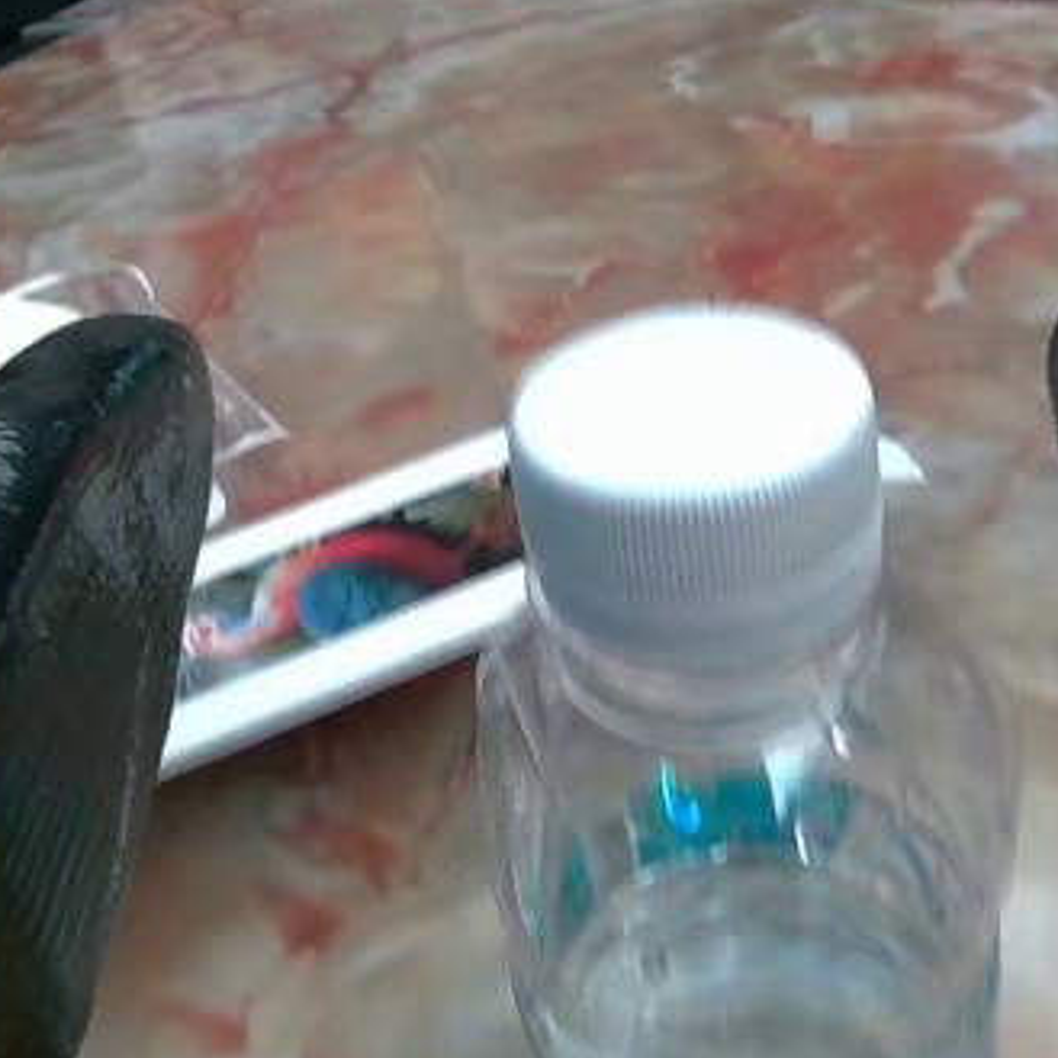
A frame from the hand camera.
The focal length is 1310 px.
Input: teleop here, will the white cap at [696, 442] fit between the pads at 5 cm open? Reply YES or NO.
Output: YES
